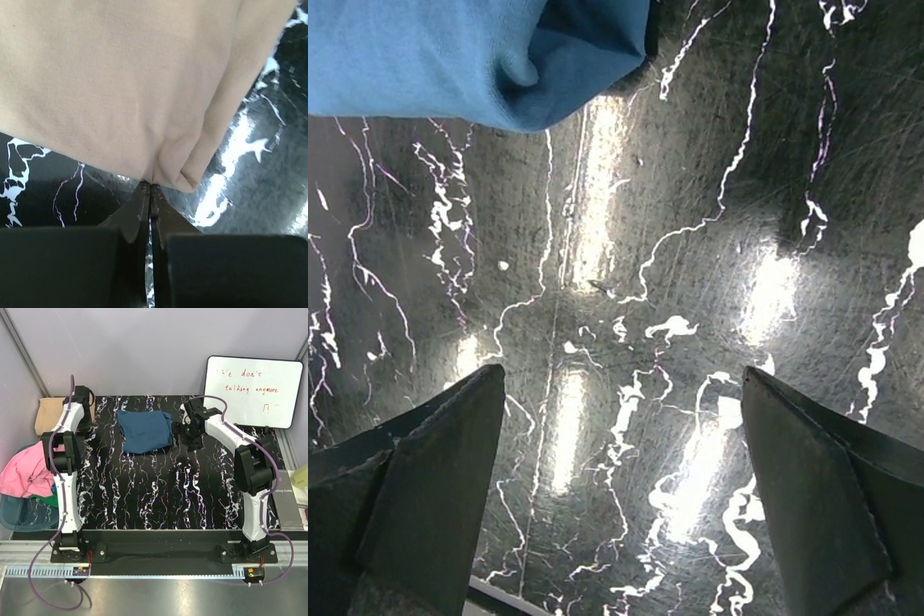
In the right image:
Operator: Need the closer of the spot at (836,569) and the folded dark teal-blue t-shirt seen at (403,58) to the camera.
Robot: The spot at (836,569), I think.
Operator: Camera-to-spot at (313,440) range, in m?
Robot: Somewhere near 0.376 metres.
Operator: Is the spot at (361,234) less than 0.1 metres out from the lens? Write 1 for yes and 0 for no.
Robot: 0
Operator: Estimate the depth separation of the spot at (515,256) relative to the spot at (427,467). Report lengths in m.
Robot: 0.131 metres.
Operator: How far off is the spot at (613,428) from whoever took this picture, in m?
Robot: Approximately 0.256 metres.
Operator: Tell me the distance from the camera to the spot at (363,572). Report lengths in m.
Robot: 0.071 metres.
